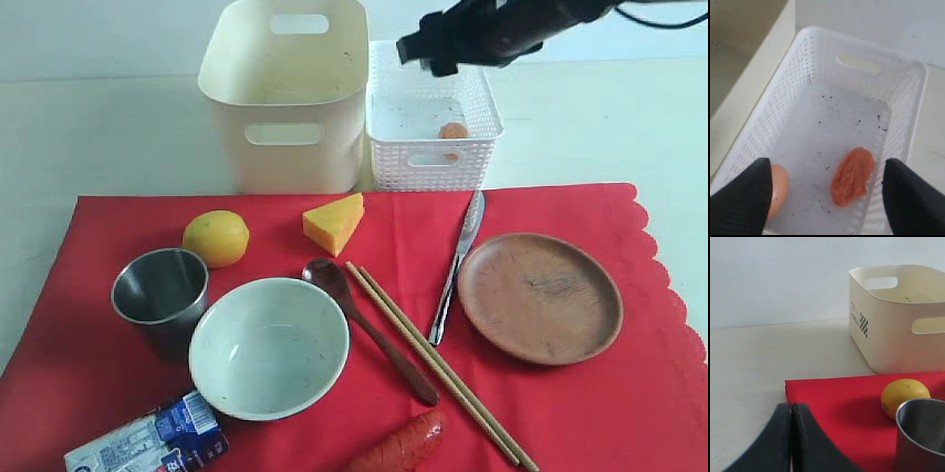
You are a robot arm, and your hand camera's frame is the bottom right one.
Operator: Estimate the distance from the fingertips to the cup located at (930, 444). Tell me briefly.
Robot: About 9.7 in straight-line.
